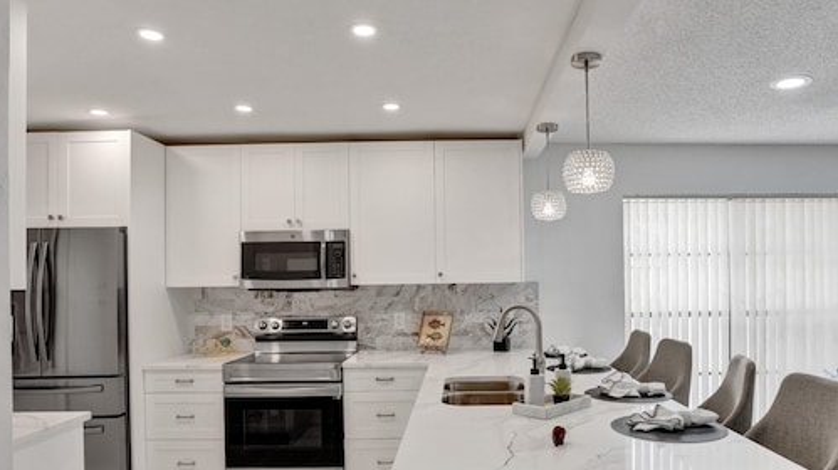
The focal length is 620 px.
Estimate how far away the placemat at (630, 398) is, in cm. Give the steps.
Opposite edges: (585, 393), (666, 400)
True size ≈ 34.3 cm
Size in pixels = √((666 − 585)² + (400 − 393)²) = 81 px
Distance from the camera = focal length × true size ÷ size in pixels = 620 × 34.3 ÷ 81 = 262.5 cm
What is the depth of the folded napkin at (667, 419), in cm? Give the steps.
Opposite edges: (627, 419), (718, 418)
True size ≈ 30.5 cm
Size in pixels = √((718 − 627)² + (419 − 418)²) = 91 px
Distance from the camera = focal length × true size ÷ size in pixels = 620 × 30.5 ÷ 91 = 207.8 cm
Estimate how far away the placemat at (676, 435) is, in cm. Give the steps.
Opposite edges: (610, 423), (726, 436)
True size ≈ 37.9 cm
Size in pixels = √((726 − 610)² + (436 − 423)²) = 117 px
Distance from the camera = focal length × true size ÷ size in pixels = 620 × 37.9 ÷ 117 = 200.8 cm
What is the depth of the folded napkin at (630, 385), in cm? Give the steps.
Opposite edges: (599, 382), (667, 394)
True size ≈ 29.6 cm
Size in pixels = √((667 − 599)² + (394 − 382)²) = 69 px
Distance from the camera = focal length × true size ÷ size in pixels = 620 × 29.6 ÷ 69 = 266.0 cm
